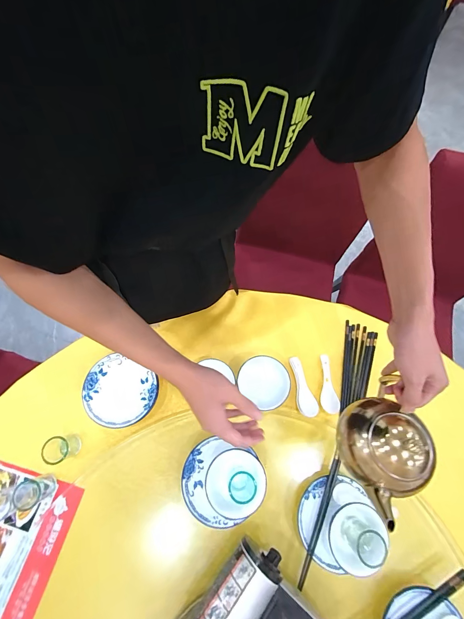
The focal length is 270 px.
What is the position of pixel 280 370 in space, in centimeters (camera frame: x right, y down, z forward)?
(11.1, 13.7, 61.8)

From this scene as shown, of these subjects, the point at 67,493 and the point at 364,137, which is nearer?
the point at 364,137

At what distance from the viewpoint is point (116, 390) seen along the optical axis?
623 millimetres

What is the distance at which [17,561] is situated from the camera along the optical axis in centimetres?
53.7

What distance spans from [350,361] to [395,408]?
292 millimetres

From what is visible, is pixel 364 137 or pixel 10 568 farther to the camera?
pixel 10 568

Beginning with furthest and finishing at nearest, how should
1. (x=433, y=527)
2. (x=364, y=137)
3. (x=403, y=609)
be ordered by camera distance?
(x=433, y=527), (x=403, y=609), (x=364, y=137)

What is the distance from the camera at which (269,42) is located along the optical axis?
26.0 centimetres

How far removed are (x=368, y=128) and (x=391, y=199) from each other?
0.344ft

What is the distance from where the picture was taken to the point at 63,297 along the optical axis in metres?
0.348

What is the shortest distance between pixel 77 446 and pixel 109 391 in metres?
0.129

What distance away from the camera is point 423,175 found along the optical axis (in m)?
0.343

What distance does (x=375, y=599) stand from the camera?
1.736 feet

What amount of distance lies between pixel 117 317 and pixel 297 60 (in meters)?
0.348

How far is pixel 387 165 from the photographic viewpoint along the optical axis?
0.349 metres

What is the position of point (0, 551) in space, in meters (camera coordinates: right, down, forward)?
(-0.464, 0.484, 0.545)

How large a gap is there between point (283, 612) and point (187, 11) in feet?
2.725

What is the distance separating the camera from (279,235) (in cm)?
109.8

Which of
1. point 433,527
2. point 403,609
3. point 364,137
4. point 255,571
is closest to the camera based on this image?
point 364,137

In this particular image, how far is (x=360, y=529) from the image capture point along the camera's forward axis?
0.523 m

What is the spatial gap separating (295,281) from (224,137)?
93.1cm

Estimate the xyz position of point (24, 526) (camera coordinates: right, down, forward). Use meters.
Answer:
(-0.427, 0.446, 0.561)

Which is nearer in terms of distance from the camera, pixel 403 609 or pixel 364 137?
pixel 364 137
